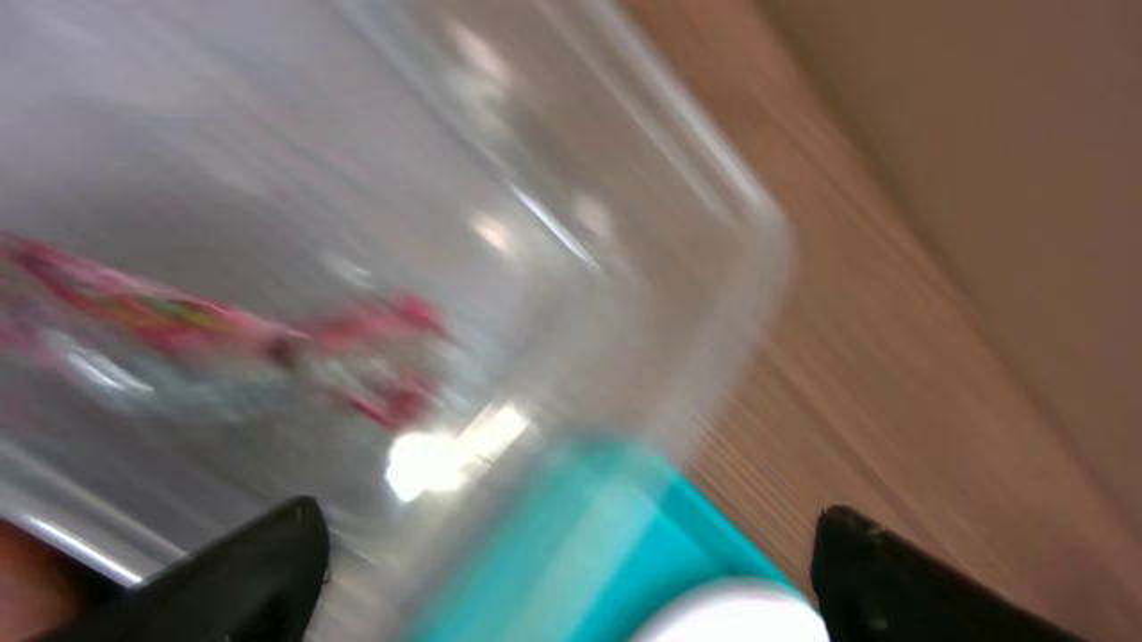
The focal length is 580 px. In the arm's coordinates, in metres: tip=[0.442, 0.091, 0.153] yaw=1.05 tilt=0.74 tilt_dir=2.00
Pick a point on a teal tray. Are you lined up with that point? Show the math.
Teal tray: pixel (612, 537)
Going straight down, the gripper lands at: (385, 449)
Error right in the image ≈ 0.106 m
Error up in the image ≈ -0.045 m
Image right, in the arm's axes = (cos(yaw), sin(yaw)) = (cos(1.05), sin(1.05)) = (0.498, 0.867)
Image up, in the arm's axes = (-sin(yaw), cos(yaw)) = (-0.867, 0.498)
Move = error right × image right + error up × image up = 0.106 × (0.498, 0.867) + (-0.045) × (-0.867, 0.498) = (0.092, 0.069) m
New position = tip + move = (0.442, 0.091) + (0.092, 0.069) = (0.534, 0.160) m
Distance to move = √(0.092² + 0.069²) = 0.115 m
Lined up (within 0.02 m)? 0.115 ≥ 0.02, so no
